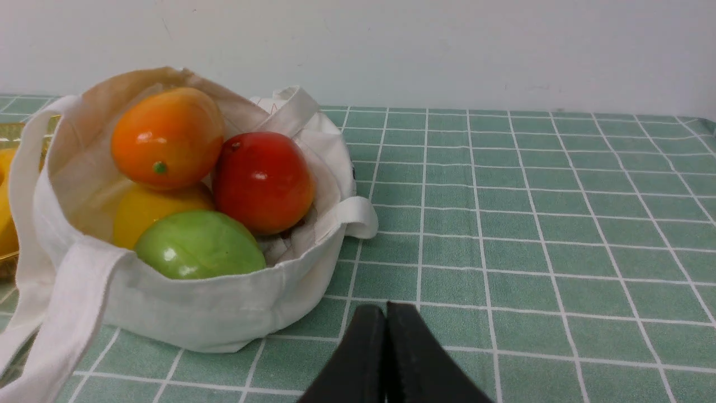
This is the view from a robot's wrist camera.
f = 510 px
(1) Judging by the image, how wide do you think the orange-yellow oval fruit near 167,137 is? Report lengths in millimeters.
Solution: 75 millimeters.
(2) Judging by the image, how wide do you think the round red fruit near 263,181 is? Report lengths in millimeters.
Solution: 74 millimeters.
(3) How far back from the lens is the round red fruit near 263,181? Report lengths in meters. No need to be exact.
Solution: 0.35 meters.
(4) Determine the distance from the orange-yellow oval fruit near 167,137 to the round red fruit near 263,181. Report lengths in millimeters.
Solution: 75 millimeters.
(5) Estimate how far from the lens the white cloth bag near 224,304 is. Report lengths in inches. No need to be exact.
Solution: 10 inches.
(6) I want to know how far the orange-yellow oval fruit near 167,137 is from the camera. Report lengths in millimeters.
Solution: 294 millimeters.
